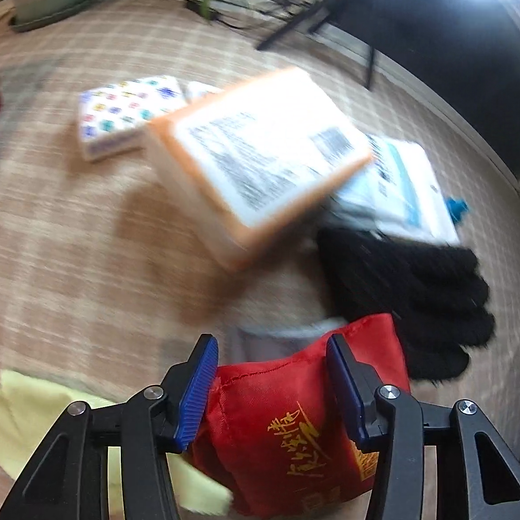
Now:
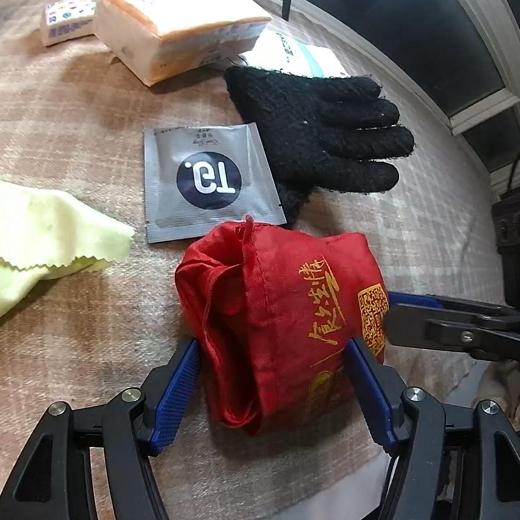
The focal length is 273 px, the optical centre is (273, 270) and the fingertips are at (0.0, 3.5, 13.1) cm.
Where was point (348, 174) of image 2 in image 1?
[425, 367]
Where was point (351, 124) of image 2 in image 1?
[440, 310]
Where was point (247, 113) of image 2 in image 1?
[337, 297]
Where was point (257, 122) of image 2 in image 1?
[347, 315]
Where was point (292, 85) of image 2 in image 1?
[389, 262]
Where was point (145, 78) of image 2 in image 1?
[224, 263]
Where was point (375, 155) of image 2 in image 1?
[454, 344]
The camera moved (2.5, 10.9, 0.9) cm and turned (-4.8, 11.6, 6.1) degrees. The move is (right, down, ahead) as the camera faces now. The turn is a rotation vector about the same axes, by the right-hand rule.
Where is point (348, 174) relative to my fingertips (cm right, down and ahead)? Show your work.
Match in image 1: (425, 367)
Lens distortion: too large to triangulate
Estimated depth ≈ 17.1 cm
Right of the camera ≈ 5.1 cm
Down from the camera ≈ -6.4 cm
Offset = (right, down, depth) − fingertips = (5.1, -6.4, 17.1) − (0.0, 3.5, 13.1) = (5.1, -9.9, 4.0) cm
Would closing now pinch that exact spot? no
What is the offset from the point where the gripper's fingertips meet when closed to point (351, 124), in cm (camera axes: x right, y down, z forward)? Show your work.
Match in image 1: (440, 310)
Lens distortion: too large to triangulate
Estimated depth ≈ 17.1 cm
Right of the camera ≈ 5.6 cm
Down from the camera ≈ -10.5 cm
Offset = (right, down, depth) − fingertips = (5.6, -10.5, 17.1) − (0.0, 3.5, 13.1) = (5.6, -14.0, 4.0) cm
Would closing now pinch that exact spot? no
